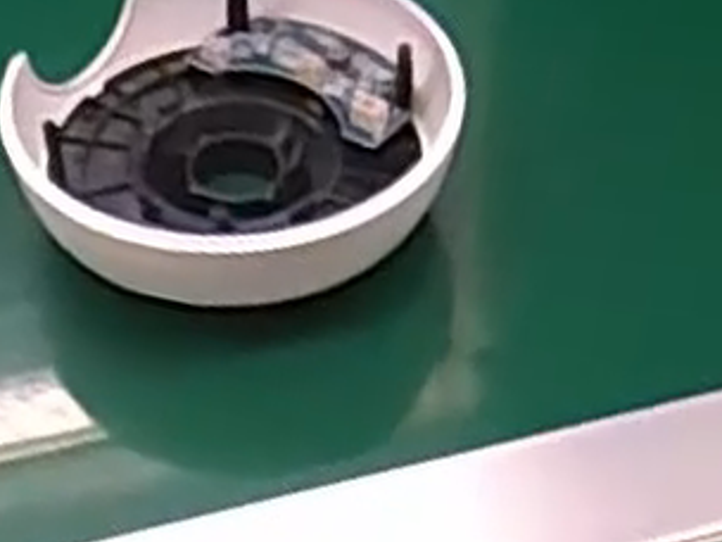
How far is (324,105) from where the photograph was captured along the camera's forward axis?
0.488 metres

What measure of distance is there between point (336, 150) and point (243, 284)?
0.159 ft

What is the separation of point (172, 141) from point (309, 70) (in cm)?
4.3

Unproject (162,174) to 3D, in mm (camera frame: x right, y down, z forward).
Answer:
(-54, -26, 485)

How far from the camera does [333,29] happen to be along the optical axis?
50.7 centimetres

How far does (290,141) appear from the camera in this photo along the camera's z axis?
490mm

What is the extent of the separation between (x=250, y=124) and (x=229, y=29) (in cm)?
3.1

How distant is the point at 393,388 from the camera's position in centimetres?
49.8

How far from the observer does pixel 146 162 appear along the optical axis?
0.488m

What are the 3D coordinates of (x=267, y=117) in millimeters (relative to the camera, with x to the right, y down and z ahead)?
(-26, -42, 495)

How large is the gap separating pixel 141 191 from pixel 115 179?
0.037ft

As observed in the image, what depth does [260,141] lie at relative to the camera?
49.3 cm

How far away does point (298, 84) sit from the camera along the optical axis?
1.635ft

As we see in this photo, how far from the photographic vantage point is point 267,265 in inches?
18.04

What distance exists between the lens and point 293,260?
45.8 cm

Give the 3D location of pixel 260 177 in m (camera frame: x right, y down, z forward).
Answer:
(-0.027, -0.025, 0.484)
